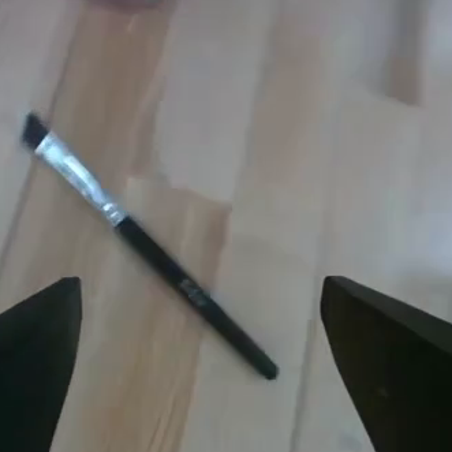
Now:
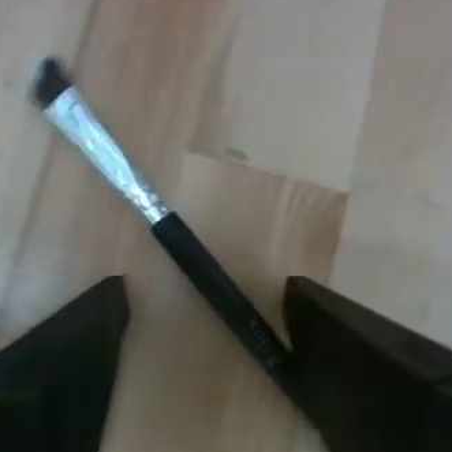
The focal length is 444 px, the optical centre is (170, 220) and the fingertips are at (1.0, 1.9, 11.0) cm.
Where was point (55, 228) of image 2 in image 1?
[36, 222]
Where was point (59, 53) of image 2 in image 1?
[38, 108]
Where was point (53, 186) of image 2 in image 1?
[35, 193]
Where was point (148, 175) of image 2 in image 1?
[106, 190]
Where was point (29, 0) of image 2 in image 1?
[16, 68]
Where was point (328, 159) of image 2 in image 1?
[221, 181]
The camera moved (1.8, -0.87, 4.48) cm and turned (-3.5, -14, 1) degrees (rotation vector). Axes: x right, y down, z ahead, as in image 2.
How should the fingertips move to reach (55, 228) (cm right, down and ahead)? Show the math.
In image 1: (36, 222)
Lens distortion: small
Without the rotation = (36, 222) rotated by (3.5, 14, -1) degrees = (148, 197)
Disparity in x = 148 - 55 = 93 px
Pixels from centre = 148 - 170 = -22 px
Depth = (focal length * move right - pixels from centre * move ahead) / disparity = (444 * 1.8 - (-22) * 4.48) / 93 = (799.2 - (-98.56)) / 93 = 897.76 / 93 = 9.7 cm
Right of the camera = (x - centre x) * depth / focal length = (55 - 170) * 9.7 / 444 = -2.5 cm
Down from the camera = (y - centre y) * depth / focal length = (228 - 220) * 9.7 / 444 = 0.2 cm
Offset = (right, down, depth) - fingertips = (-2.5, 0.2, 9.7) - (1.0, 1.9, 11.0) = (-3.5, -1.7, -1.3) cm
Is that point where the fingertips would close? no
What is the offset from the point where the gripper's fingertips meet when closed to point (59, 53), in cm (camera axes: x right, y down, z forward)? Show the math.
In image 1: (38, 108)
Lens distortion: small
Without the rotation = (38, 108) rotated by (3.5, 14, -1) degrees = (147, 85)
Disparity in x = 147 - 59 = 88 px
Pixels from centre = 147 - 170 = -23 px
Depth = (focal length * move right - pixels from centre * move ahead) / disparity = (444 * 1.8 - (-23) * 4.48) / 88 = (799.2 - (-103.04)) / 88 = 902.24 / 88 = 10.3 cm
Right of the camera = (x - centre x) * depth / focal length = (59 - 170) * 10.3 / 444 = -2.6 cm
Down from the camera = (y - centre y) * depth / focal length = (53 - 220) * 10.3 / 444 = -3.9 cm
Offset = (right, down, depth) - fingertips = (-2.6, -3.9, 10.3) - (1.0, 1.9, 11.0) = (-3.6, -5.8, -0.7) cm
Is that point where the fingertips would close? no
